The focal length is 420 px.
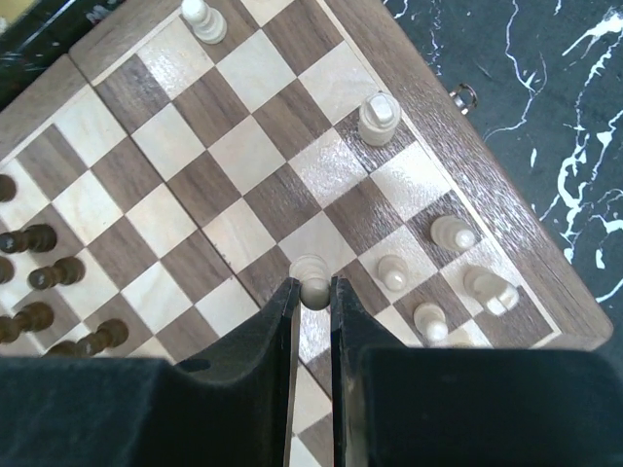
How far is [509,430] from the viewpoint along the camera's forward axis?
0.03 meters

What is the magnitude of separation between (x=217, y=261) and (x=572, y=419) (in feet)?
0.69

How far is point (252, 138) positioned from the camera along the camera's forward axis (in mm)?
220

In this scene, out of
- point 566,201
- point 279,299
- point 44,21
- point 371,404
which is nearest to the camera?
point 371,404

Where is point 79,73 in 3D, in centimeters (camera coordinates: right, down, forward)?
(-12.1, -8.4, 22.7)

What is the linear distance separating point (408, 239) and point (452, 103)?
71 mm

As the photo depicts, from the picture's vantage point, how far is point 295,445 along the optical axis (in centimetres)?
23.4

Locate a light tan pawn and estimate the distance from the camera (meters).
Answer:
[313, 280], 0.156 meters

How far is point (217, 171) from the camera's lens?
8.81 inches

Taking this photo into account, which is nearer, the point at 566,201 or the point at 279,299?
the point at 279,299

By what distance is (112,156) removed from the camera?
9.05 inches

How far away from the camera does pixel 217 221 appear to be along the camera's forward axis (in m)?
0.23

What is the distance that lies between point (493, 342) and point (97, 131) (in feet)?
0.78

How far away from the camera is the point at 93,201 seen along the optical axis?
0.23 meters

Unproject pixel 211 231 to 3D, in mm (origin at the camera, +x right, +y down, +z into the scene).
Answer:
(-52, -1, 227)

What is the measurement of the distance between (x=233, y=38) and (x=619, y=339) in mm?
269

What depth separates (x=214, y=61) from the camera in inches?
8.59

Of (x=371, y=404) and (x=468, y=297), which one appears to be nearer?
(x=371, y=404)
